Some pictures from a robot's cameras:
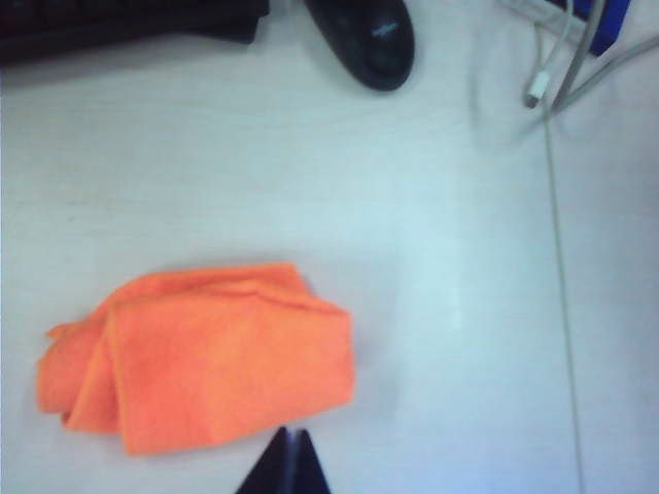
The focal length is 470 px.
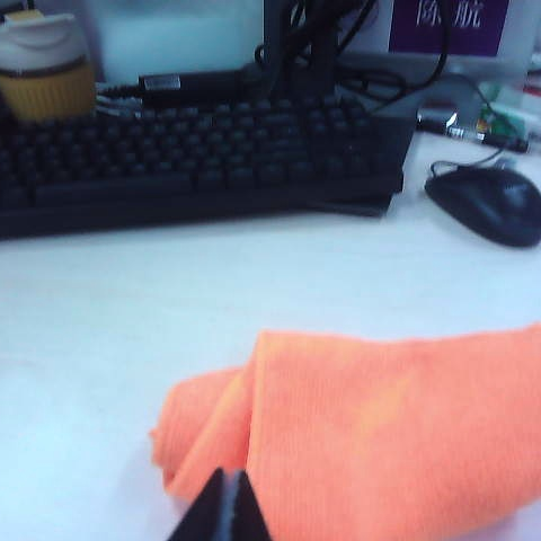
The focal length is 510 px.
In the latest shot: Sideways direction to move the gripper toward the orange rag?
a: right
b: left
a
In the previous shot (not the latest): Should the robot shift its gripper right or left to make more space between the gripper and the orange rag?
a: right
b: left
a
